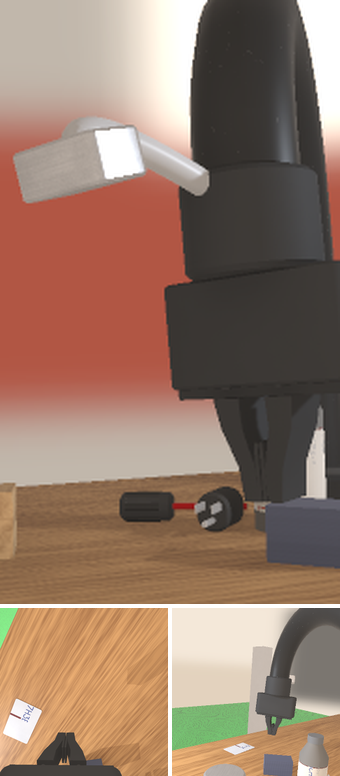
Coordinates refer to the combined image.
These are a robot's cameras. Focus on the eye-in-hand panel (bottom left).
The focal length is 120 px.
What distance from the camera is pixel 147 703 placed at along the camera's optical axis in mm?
222

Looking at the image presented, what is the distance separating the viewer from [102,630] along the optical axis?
18.9 cm

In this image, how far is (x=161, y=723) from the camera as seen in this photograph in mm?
233

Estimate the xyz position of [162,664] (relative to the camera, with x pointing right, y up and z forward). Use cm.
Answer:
(12.8, 4.6, 20.5)

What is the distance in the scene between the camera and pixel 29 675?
8.07 inches

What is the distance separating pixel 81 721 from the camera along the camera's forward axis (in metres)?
0.230

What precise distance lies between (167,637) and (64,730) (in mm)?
236

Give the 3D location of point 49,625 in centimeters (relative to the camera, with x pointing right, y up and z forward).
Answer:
(-5.5, 10.5, 18.6)

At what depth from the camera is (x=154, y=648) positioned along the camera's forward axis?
19.8cm

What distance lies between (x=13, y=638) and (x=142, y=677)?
22.5cm

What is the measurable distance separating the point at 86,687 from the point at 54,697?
0.199 feet

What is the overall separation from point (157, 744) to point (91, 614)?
0.267m

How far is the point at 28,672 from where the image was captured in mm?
204

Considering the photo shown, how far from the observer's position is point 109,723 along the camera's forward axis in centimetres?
23.2

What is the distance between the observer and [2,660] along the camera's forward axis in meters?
0.197

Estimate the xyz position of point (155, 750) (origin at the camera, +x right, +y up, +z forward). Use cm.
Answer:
(14.2, -11.9, 24.9)
